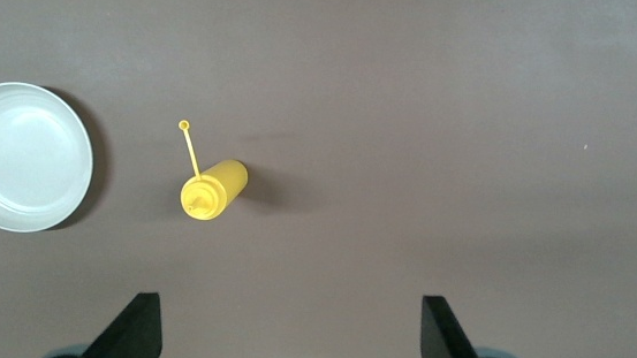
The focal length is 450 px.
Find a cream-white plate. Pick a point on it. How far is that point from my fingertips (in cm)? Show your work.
Where the fingertips would meet: at (294, 305), depth ≈ 16.4 cm
Cream-white plate: at (23, 155), depth ≈ 59.9 cm
Ahead = object depth - fingertip depth = 59.9 - 16.4 = 43.5 cm
Right of the fingertips ≈ -39.7 cm
Down from the fingertips ≈ -4.3 cm
Straight-line distance = √(ahead² + right² + down²) = √(43.5² + (-39.7)² + (-4.3)²) = 59.0 cm
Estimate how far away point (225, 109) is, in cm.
59.0
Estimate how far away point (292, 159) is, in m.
0.593
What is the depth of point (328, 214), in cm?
59.8
